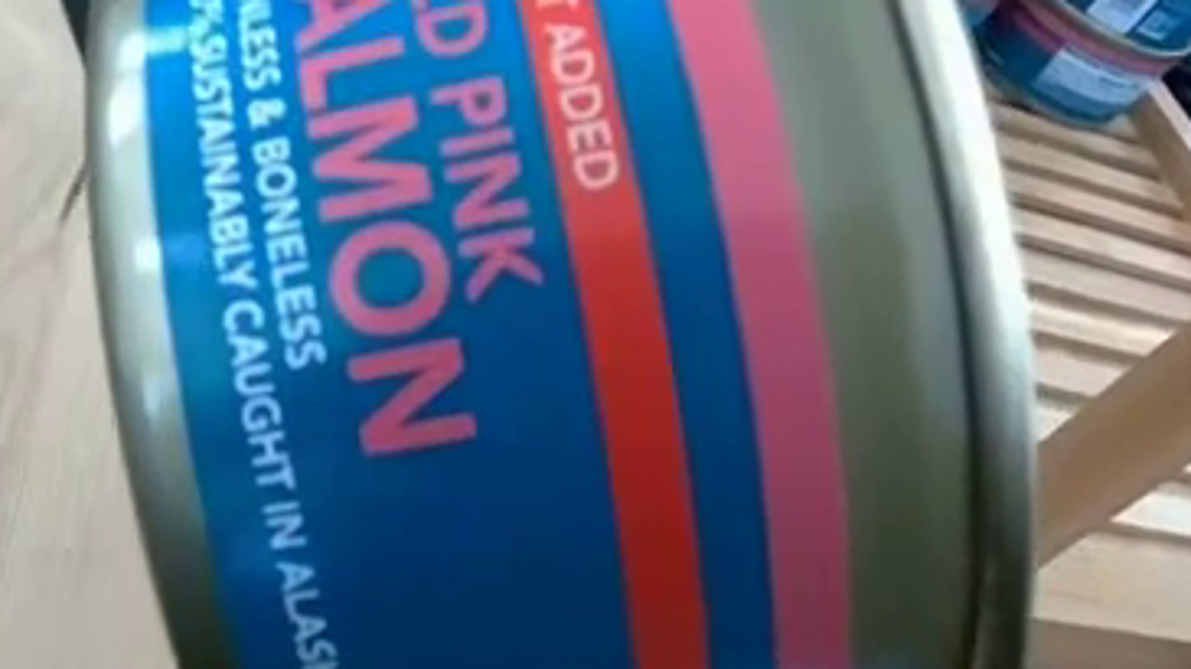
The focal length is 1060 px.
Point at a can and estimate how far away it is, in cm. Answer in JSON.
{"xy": [559, 360], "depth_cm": 5.7}
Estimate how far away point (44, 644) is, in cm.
19.9
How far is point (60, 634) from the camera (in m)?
0.201
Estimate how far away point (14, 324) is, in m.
0.241
